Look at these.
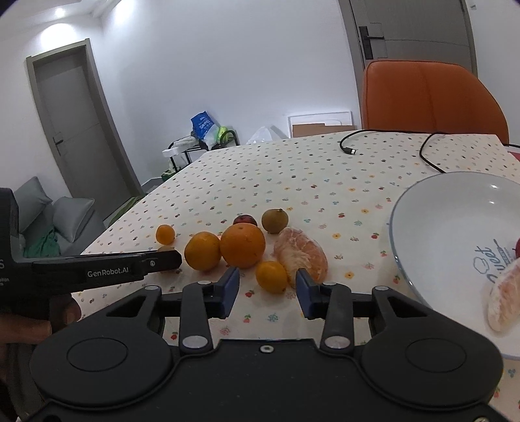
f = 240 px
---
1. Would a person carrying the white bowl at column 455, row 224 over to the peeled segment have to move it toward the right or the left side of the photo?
left
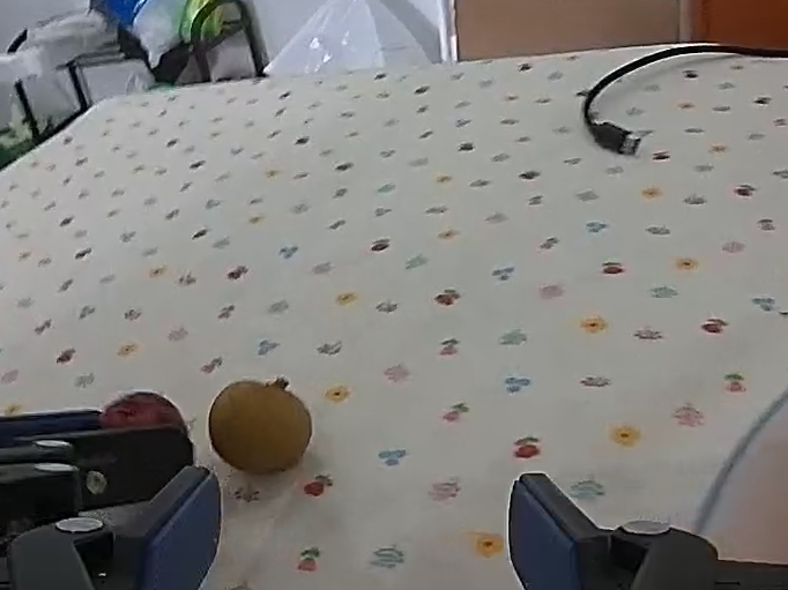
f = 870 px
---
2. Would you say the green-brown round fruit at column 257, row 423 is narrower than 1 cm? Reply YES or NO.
NO
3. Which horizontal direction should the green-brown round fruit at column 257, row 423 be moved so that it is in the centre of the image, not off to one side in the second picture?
right
